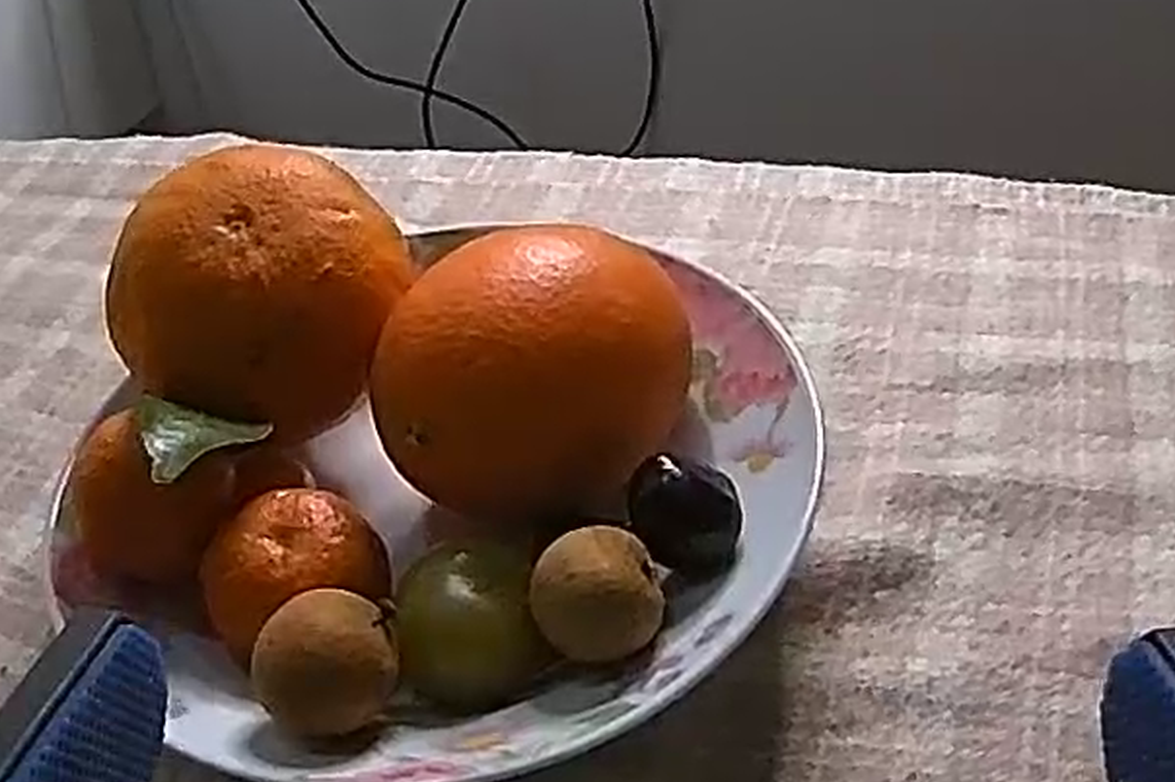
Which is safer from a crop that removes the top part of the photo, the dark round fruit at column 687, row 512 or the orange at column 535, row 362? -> the dark round fruit
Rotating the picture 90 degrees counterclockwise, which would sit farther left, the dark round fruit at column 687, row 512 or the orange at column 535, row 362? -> the orange
